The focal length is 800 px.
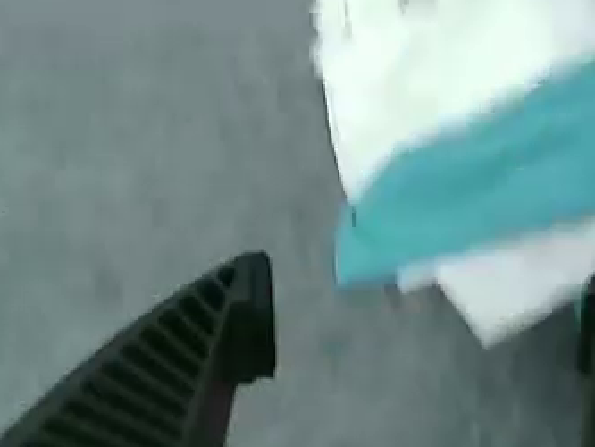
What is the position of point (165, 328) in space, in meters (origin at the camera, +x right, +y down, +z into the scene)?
(-0.018, 0.014, 0.114)

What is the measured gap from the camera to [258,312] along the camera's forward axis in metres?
0.122

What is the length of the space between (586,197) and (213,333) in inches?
10.19

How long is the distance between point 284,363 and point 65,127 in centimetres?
18.2

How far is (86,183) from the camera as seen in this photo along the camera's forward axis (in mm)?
408

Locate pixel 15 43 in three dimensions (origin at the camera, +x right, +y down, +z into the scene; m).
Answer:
(-0.166, -0.106, 0.474)

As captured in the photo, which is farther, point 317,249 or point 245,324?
point 317,249

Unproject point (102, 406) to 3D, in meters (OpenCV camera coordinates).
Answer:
(-0.023, 0.022, 0.100)

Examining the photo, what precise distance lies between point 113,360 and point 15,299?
0.293 metres

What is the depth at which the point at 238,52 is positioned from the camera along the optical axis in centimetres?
44.5

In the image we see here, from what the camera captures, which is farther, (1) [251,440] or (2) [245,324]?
(1) [251,440]

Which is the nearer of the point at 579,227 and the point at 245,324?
the point at 245,324

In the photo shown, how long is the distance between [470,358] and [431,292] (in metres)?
0.033

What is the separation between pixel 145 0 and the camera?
0.478m

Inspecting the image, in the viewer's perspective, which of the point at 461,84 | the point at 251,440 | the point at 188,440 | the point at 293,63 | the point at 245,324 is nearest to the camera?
the point at 188,440

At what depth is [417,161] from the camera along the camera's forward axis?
35.5 cm

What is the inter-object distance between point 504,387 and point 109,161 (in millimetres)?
220

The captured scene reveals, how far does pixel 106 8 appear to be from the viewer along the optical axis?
0.480m

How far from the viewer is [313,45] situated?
43.8 cm

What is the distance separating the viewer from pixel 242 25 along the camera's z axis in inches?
17.95

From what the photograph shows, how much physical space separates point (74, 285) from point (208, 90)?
126 millimetres

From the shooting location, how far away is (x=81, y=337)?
1.195ft

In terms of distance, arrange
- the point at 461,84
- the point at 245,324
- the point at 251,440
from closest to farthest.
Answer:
the point at 245,324
the point at 251,440
the point at 461,84
